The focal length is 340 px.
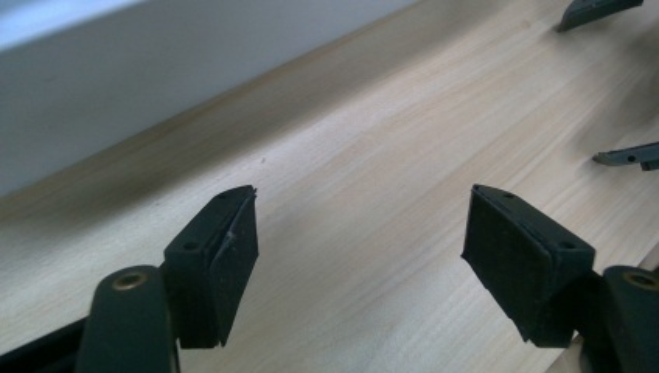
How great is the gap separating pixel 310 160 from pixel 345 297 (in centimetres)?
6.2

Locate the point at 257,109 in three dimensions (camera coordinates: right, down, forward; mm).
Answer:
(-31, -33, 146)

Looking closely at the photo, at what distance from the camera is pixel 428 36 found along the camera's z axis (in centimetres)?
17.5

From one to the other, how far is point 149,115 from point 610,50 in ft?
0.875

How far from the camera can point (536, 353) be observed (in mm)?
170

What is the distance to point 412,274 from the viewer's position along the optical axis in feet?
0.512

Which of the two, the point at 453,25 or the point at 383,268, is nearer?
the point at 383,268

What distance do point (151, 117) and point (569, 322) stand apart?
14.2cm

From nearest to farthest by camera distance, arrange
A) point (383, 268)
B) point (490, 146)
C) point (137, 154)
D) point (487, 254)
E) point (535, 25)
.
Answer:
point (487, 254) → point (137, 154) → point (383, 268) → point (490, 146) → point (535, 25)

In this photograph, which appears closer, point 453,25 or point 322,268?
point 322,268

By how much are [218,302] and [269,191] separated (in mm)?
76

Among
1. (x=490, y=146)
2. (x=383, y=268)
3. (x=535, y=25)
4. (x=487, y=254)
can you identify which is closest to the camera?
(x=487, y=254)

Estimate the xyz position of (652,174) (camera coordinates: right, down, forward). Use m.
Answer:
(0.201, -0.007, 0.209)

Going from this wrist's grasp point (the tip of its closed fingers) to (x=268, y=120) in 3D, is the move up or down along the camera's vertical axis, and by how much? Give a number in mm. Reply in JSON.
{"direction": "up", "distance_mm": 36}

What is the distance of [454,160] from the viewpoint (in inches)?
6.69

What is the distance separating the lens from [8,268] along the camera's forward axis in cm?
11.7

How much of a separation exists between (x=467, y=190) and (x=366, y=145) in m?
0.058

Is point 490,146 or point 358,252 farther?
point 490,146

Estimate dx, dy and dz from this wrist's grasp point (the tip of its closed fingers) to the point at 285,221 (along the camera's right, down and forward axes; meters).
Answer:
(-0.028, 0.007, 0.030)

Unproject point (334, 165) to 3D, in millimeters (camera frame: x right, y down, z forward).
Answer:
(2, -10, 152)

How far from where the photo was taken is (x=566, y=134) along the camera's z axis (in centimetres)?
19.3

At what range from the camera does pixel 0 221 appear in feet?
0.386

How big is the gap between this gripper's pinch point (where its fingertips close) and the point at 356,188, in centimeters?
4.1

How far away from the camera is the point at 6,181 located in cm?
11.3

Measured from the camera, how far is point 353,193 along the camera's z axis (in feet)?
0.502

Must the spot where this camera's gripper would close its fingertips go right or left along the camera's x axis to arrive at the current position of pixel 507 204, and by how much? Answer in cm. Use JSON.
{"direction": "right", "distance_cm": 3.5}
